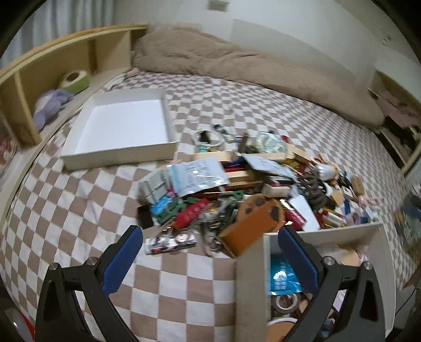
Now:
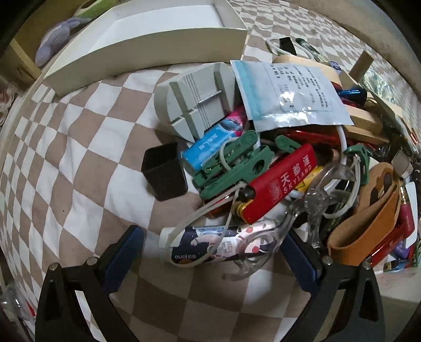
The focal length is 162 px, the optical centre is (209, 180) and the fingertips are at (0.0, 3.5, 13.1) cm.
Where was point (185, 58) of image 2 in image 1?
[146, 158]
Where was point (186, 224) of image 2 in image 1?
[154, 236]
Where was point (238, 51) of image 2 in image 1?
[173, 152]
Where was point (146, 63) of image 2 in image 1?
[126, 161]
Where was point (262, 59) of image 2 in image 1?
[188, 152]
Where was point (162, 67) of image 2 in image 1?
[134, 163]
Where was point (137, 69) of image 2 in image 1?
[120, 163]
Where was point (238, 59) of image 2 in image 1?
[171, 161]
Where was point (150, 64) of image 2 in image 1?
[127, 161]
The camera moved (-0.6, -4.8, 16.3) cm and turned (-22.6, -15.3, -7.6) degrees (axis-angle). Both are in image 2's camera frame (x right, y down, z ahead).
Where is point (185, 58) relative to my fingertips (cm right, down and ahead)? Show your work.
In image 1: (146, 158)
Lens distortion: too large to triangulate
Depth: about 14.1 cm
Right of the camera: about -2.6 cm
Down from the camera: about -13.6 cm
Offset = (right, down, depth) - fingertips = (-2.6, -13.6, 14.1) - (0.0, 3.5, 13.1) = (-2.6, -17.1, 1.0) cm
Between the fingers? no
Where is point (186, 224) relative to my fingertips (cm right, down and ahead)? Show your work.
In image 1: (154, 236)
Lens distortion: too large to triangulate
Depth: about 10.0 cm
Right of the camera = (x - centre x) * depth / focal length = (186 - 209) * 10.0 / 162 = -1.4 cm
Down from the camera = (y - centre y) * depth / focal length = (224 - 180) * 10.0 / 162 = 2.7 cm
Offset = (right, down, depth) - fingertips = (-1.4, 2.7, 10.0) - (0.0, 3.5, 13.1) = (-1.4, -0.8, -3.1) cm
Between the fingers? maybe
